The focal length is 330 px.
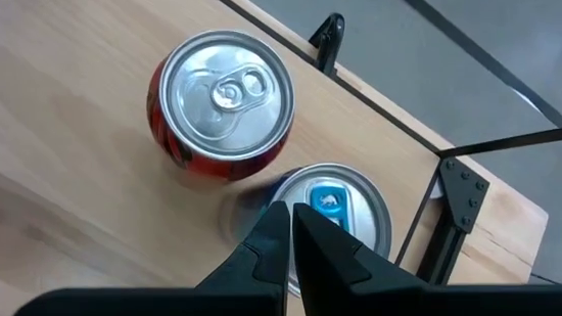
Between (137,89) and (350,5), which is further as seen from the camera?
(350,5)

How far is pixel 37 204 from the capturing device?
9.74 inches

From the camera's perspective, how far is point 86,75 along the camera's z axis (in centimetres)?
23.0

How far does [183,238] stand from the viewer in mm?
234

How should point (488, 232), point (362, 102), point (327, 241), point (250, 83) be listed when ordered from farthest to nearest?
point (488, 232) > point (362, 102) > point (250, 83) > point (327, 241)

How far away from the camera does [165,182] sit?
0.773 ft

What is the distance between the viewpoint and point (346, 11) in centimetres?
134.1

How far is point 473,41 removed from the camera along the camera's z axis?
1.52 m

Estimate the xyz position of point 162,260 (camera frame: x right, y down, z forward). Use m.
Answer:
(-0.083, 0.072, 0.229)

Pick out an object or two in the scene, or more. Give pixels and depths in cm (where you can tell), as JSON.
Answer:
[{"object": "red can", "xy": [222, 99], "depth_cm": 13.0}, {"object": "blue can", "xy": [334, 212]}]

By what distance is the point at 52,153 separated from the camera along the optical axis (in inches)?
8.53

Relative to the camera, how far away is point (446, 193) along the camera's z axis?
0.33m

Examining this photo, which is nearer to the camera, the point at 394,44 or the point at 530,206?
the point at 530,206

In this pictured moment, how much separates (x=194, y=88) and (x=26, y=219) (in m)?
0.21

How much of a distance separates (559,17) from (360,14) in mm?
1135

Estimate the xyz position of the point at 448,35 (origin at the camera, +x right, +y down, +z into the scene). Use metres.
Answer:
(0.728, -0.536, 1.482)

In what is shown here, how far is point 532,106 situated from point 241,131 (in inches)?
74.02

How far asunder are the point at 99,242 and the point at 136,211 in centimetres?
6.1
